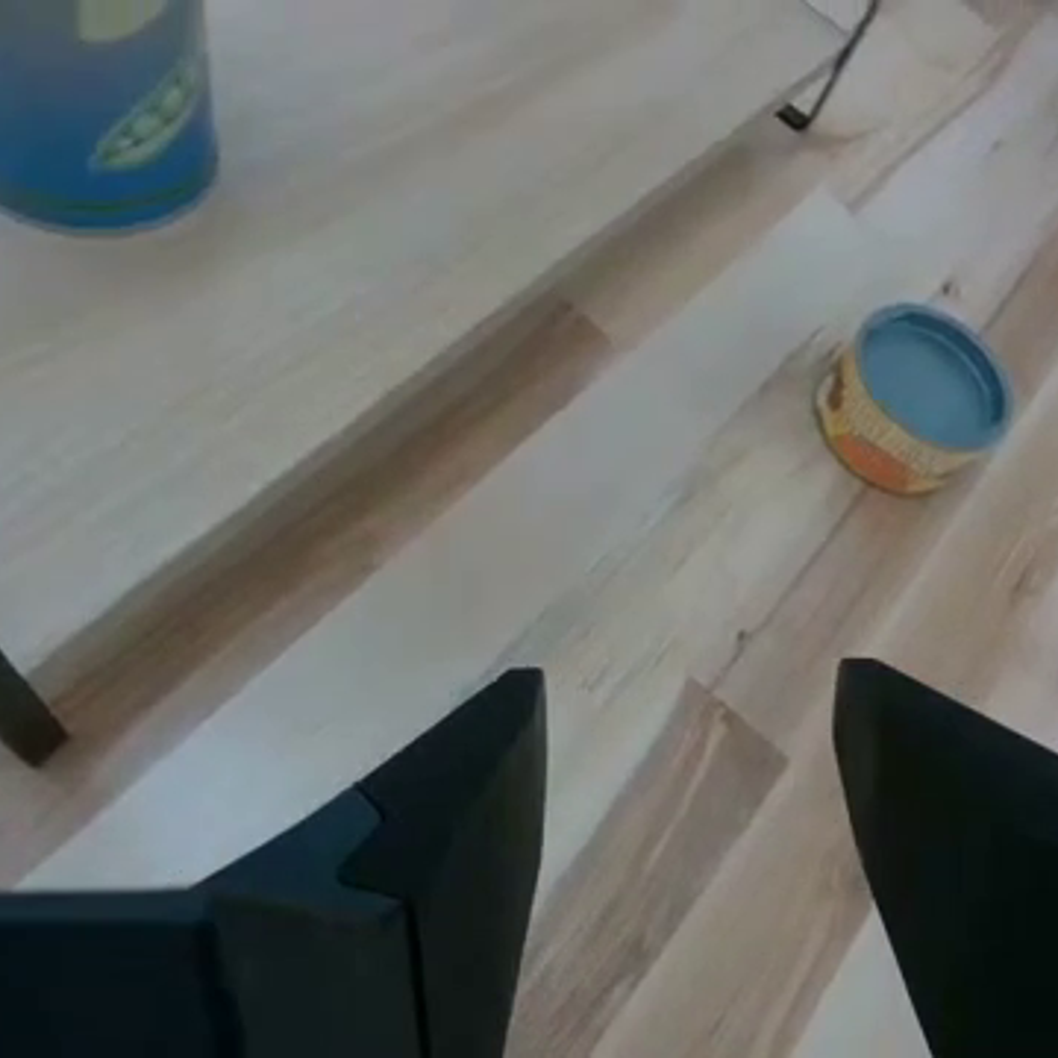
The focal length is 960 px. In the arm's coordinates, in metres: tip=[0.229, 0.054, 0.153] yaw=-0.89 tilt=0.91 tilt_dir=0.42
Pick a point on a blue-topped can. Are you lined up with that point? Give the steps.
Blue-topped can: at (72, 89)
Where the gripper would land, going straight down: (440, 916)
Gap right in the image ≈ -0.115 m
Gap up in the image ≈ 0.160 m
Image right, in the arm's axes = (cos(yaw), sin(yaw)) = (cos(-0.89), sin(-0.89)) = (0.629, -0.777)
Image up, in the arm's axes = (-sin(yaw), cos(yaw)) = (0.777, 0.629)
Move = gap right × image right + gap up × image up = -0.115 × (0.629, -0.777) + 0.160 × (0.777, 0.629) = (0.052, 0.190) m
New position = tip + move = (0.229, 0.054) + (0.052, 0.190) = (0.281, 0.244) m
Length of the move = √(0.052² + 0.190²) = 0.197 m
Lined up (within 0.02 m)? 0.197 ≥ 0.02, so no
